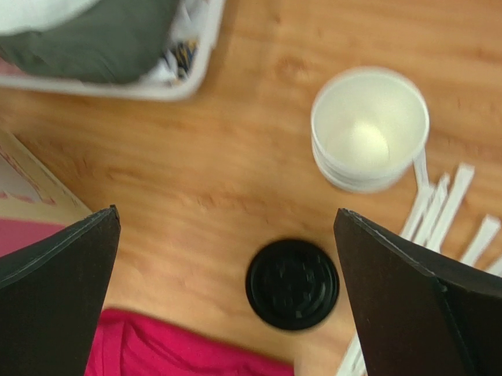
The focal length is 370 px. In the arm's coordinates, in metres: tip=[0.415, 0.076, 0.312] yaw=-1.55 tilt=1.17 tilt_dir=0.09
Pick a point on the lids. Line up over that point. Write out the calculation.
Lids: at (292, 283)
Where the gripper would land: (265, 256)
Gap right in the image ≈ 0.025 m
Gap up in the image ≈ -0.027 m
Image right, in the arm's axes = (cos(yaw), sin(yaw)) = (cos(-1.55), sin(-1.55)) = (0.021, -1.000)
Image up, in the arm's axes = (-sin(yaw), cos(yaw)) = (1.000, 0.021)
Move = gap right × image right + gap up × image up = 0.025 × (0.021, -1.000) + (-0.027) × (1.000, 0.021) = (-0.026, -0.026) m
Target = tip + move = (0.415, 0.076) + (-0.026, -0.026) = (0.389, 0.050) m
Distance to move = √((-0.026)² + (-0.026)²) = 0.037 m
Lined up before the move (within 0.02 m)? 0.037 ≥ 0.02, so no
